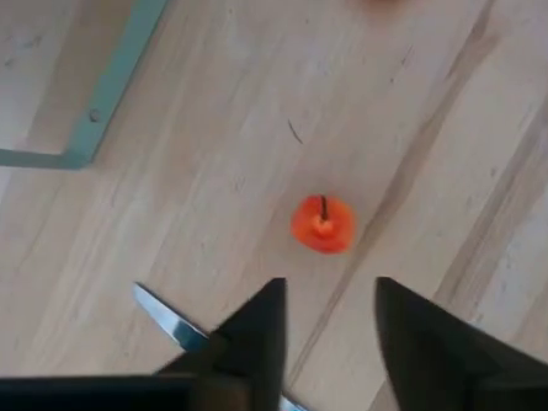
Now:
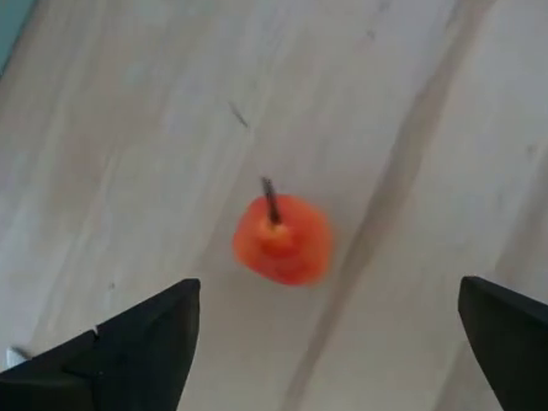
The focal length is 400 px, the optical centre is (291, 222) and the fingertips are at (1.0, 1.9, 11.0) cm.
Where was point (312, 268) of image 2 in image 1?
[341, 245]
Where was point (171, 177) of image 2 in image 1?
[246, 174]
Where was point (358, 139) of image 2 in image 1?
[377, 157]
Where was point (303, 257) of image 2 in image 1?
[337, 239]
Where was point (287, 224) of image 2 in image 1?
[331, 220]
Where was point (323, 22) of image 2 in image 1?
[359, 68]
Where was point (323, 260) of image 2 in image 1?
[348, 239]
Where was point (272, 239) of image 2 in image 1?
[321, 227]
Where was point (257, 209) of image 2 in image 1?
[311, 208]
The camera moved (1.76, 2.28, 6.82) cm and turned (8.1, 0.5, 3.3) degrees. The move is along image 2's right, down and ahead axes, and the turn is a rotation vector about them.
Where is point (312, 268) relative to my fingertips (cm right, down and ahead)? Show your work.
Same point in image 1: (341, 245)
Lens distortion: small
Corrected for the turn = (341, 245) rotated by (-8.1, -0.5, -3.3) degrees = (341, 300)
Disparity in y = 300 - 268 = 32 px
Pixels from centre = 300 - 222 = 78 px
Depth = (focal length * move down - pixels from centre * move ahead) / disparity = (400 * 2.28 - 78 * 6.82) / 32 = (912 - 531.96) / 32 = 380.04 / 32 = 11.9 cm
Right of the camera = (x - centre x) * depth / focal length = (312 - 291) * 11.9 / 400 = 0.6 cm
Down from the camera = (y - centre y) * depth / focal length = (268 - 222) * 11.9 / 400 = 1.4 cm
Offset = (right, down, depth) - fingertips = (0.6, 1.4, 11.9) - (1.0, 1.9, 11.0) = (-0.4, -0.5, 0.9) cm
Between the fingers? maybe
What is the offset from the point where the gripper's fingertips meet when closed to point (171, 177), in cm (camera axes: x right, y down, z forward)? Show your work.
Same point in image 1: (246, 174)
Lens distortion: small
Corrected for the turn = (246, 174) rotated by (-8.1, -0.5, -3.3) degrees = (242, 233)
Disparity in x = 242 - 171 = 71 px
Pixels from centre = 242 - 291 = -49 px
Depth = (focal length * move right - pixels from centre * move ahead) / disparity = (400 * 1.76 - (-49) * 6.82) / 71 = (704 - (-334.18)) / 71 = 1038.18 / 71 = 14.6 cm
Right of the camera = (x - centre x) * depth / focal length = (171 - 291) * 14.6 / 400 = -4.4 cm
Down from the camera = (y - centre y) * depth / focal length = (177 - 222) * 14.6 / 400 = -1.6 cm
Offset = (right, down, depth) - fingertips = (-4.4, -1.6, 14.6) - (1.0, 1.9, 11.0) = (-5.4, -3.5, 3.6) cm
Between the fingers? no
